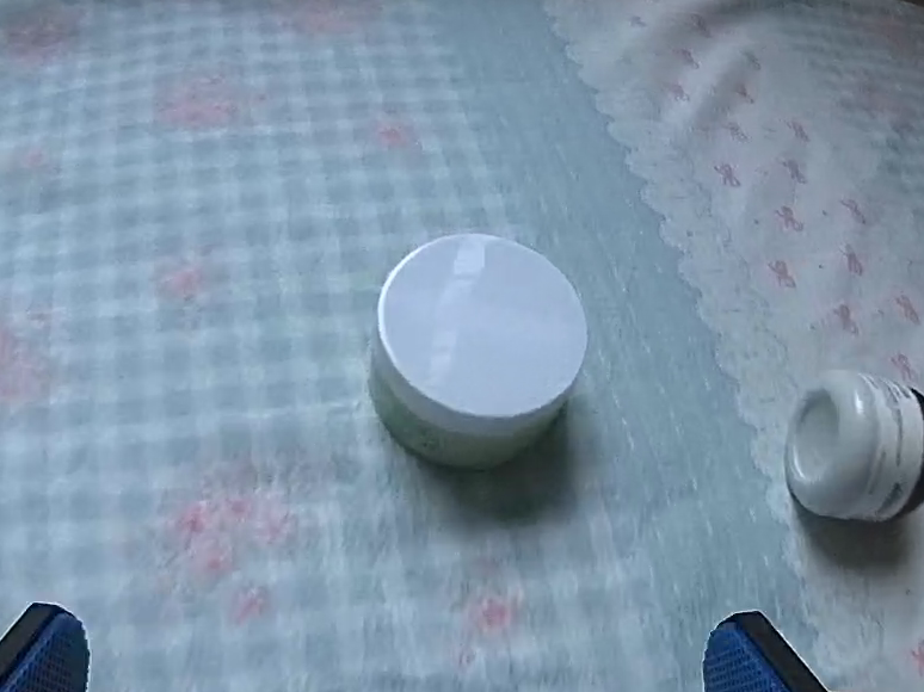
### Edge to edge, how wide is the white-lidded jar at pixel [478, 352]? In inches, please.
Approx. 2.6 in

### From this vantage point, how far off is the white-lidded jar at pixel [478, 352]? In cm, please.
Approx. 22.6 cm

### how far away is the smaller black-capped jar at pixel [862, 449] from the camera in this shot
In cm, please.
Approx. 21.6 cm

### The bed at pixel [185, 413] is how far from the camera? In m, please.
Approx. 0.250 m

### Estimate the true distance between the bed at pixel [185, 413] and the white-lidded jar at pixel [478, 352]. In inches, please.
Approx. 4.1 in

